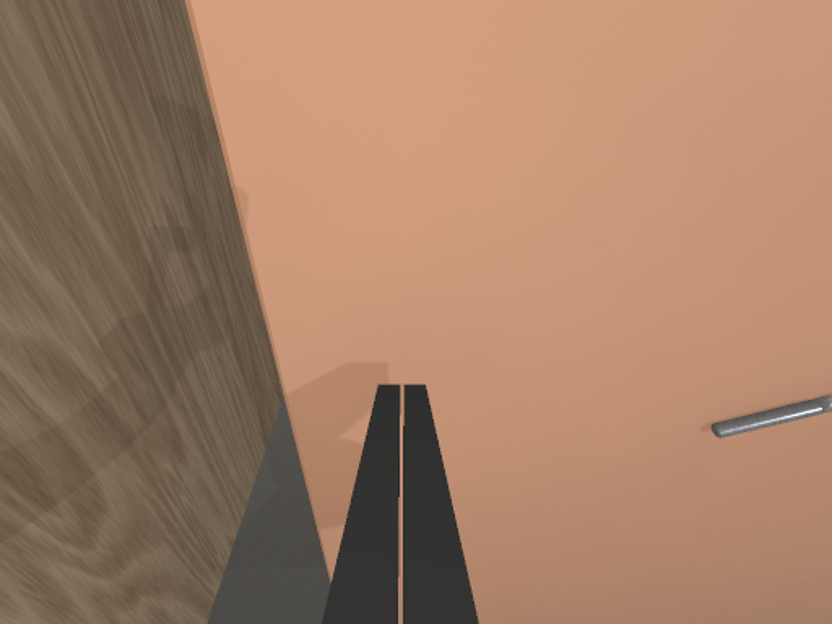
### Does the surface at [827, 294] lie closer than 0.075 m to the tips of the claw?
Nope

### How far does the hand need to go straight ahead to be even with the surface at [714, 38]? I need it in metres. Reply in plain English.
Still 0.02 m.

### Tell me the distance between the camera and the drill bit. I need it in metres. Reply in plain English.
Approximately 0.15 m.

### Does the drill bit lie left or right of the jaws? Reply in plain English.
Right, no doubt.

### Distance from the end of the fingers to the surface at [580, 551], please. I need it in metres. Reply in plain English.
0.19 m away.

### left or right of the gripper, the surface at [714, 38]? Reply in plain English.
Right, no doubt.

